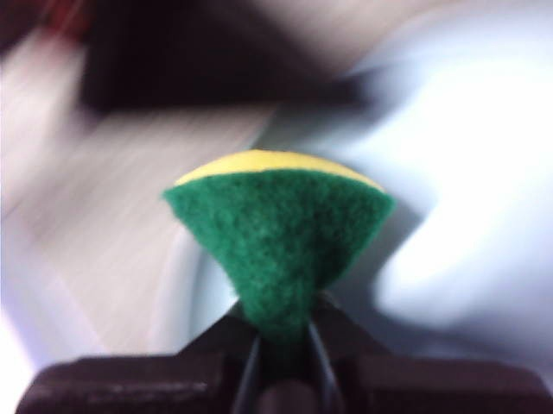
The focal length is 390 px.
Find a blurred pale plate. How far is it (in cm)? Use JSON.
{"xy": [467, 172], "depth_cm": 16.8}
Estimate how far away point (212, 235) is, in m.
0.096
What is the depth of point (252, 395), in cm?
8.1
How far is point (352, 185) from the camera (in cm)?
10.1
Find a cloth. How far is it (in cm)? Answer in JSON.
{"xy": [282, 234], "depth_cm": 9.2}
